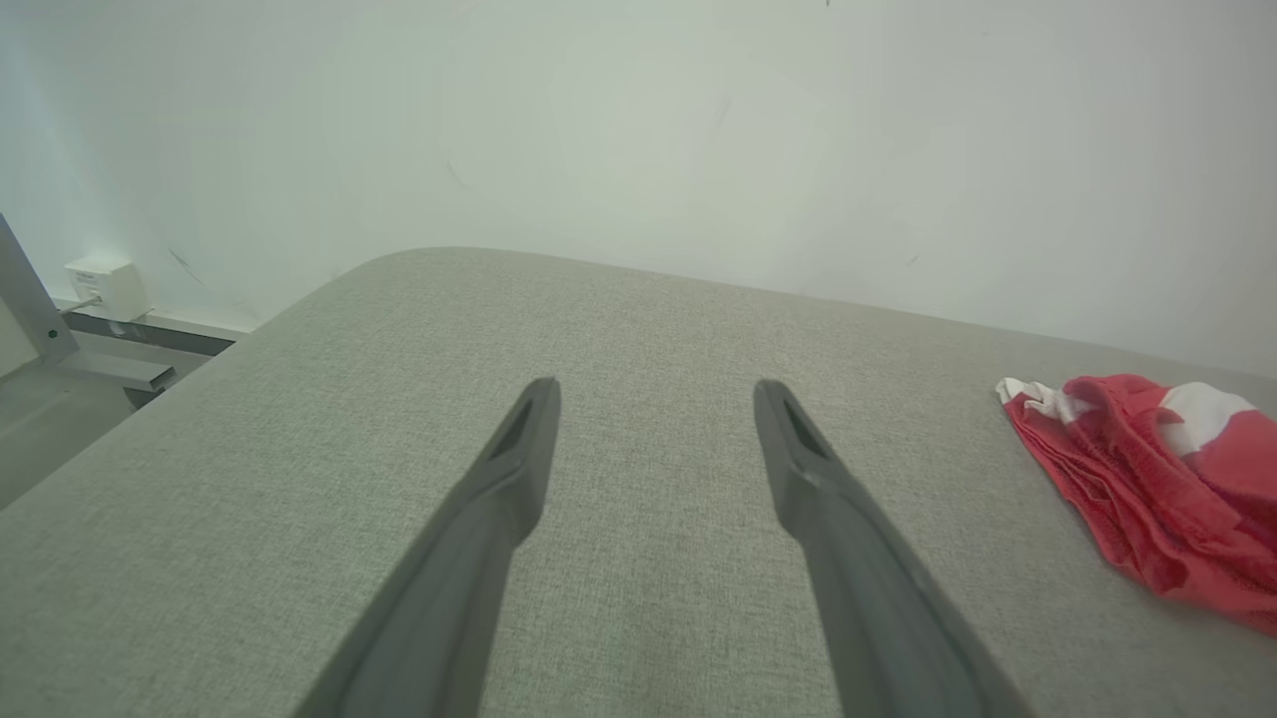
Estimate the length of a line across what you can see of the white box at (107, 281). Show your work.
True size ≈ 10.2 cm
Edge pixels: (100, 257), (118, 320)
Size in the image = √((118 − 100)² + (320 − 257)²) = 66 px
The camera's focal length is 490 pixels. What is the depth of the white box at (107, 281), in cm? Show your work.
Distance from the camera = focal length × true size / size in the image = 490 × 10.2 / 66 = 75.7 cm
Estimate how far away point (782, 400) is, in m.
0.10
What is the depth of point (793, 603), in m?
0.19
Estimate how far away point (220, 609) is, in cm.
17.0
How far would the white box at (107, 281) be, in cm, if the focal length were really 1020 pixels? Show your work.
Distance from the camera = focal length × true size / size in the image = 1020 × 10.2 / 66 = 157.6 cm
